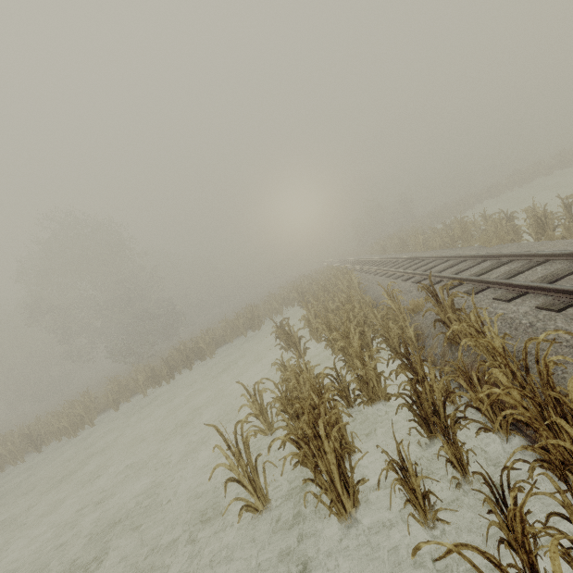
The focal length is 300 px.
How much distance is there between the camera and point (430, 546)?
3525 millimetres

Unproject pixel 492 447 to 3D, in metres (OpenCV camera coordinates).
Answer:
(2.99, 2.35, 4.26)

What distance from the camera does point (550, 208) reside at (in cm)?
1819

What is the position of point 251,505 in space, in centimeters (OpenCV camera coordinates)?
(-57, 355, 478)

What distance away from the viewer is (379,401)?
20.6ft

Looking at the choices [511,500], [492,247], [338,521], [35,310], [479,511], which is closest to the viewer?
[511,500]

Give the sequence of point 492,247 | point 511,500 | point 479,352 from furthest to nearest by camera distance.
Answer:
point 492,247 → point 479,352 → point 511,500

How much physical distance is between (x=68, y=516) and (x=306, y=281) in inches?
845

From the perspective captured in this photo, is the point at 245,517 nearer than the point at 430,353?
Yes

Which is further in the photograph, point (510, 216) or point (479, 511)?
point (510, 216)

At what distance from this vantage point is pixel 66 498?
9.67 meters

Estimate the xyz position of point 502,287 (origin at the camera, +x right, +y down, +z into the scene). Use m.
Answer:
(5.03, 0.03, 6.84)

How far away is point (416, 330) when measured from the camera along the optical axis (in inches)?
313

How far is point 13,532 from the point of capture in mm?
9041

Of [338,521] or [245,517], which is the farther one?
[245,517]

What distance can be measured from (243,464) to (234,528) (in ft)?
5.32

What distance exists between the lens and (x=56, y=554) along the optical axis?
693cm
